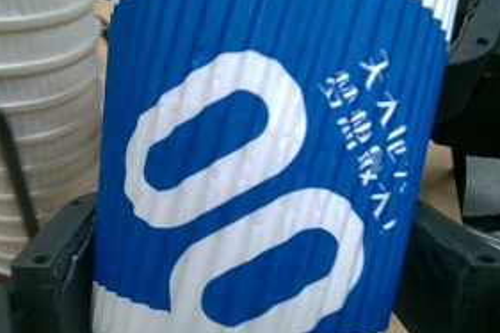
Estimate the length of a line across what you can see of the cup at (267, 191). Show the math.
True size ≈ 5.3 cm
Opposite edges: (100, 181), (415, 201)
Size in pixels = √((415 - 100)² + (201 - 181)²) = 316 px
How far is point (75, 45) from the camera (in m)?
0.144
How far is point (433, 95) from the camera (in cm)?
6.2
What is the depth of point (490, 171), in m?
1.564
